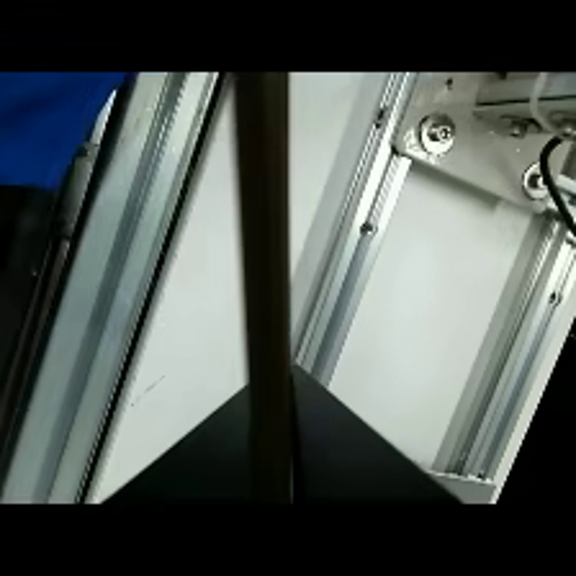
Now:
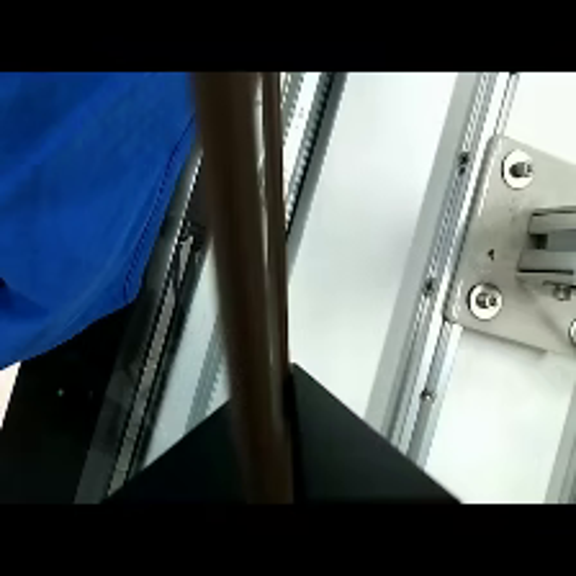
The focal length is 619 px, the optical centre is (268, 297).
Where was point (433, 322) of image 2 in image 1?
[380, 153]
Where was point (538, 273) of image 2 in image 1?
[496, 106]
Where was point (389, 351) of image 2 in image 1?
[333, 182]
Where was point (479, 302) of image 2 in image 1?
[431, 134]
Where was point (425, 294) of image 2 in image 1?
[376, 124]
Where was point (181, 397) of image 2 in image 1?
[109, 209]
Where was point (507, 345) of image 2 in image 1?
[458, 191]
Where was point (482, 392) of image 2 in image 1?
[426, 236]
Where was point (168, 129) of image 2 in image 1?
out of view
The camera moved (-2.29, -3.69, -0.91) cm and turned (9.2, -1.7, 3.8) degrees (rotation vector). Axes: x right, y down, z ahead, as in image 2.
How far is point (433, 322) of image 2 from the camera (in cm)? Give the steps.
In image 1: (380, 153)
Lens distortion: small
With the camera's turn undone = (380, 153) rotated by (-9.2, 1.7, -3.8) degrees = (390, 247)
Parallax in y = 247 - 322 = -75 px
Pixels from centre = 247 - 297 = -50 px
Depth = (focal length × move down - pixels from centre × move ahead) / parallax = (619 × (-3.69) - (-50) × (-0.91)) / (-75) = (-2284.11 - 45.5) / (-75) = -2329.61 / (-75) = 31.1 cm
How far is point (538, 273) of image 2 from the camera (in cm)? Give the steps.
In image 1: (496, 106)
Lens distortion: small
With the camera's turn undone = (496, 106) rotated by (-9.2, 1.7, -3.8) degrees = (498, 194)
Parallax in y = 194 - 273 = -79 px
Pixels from centre = 194 - 297 = -103 px
Depth = (focal length × move down - pixels from centre × move ahead) / parallax = (619 × (-3.69) - (-103) × (-0.91)) / (-79) = (-2284.11 - 93.73) / (-79) = -2377.84 / (-79) = 30.1 cm
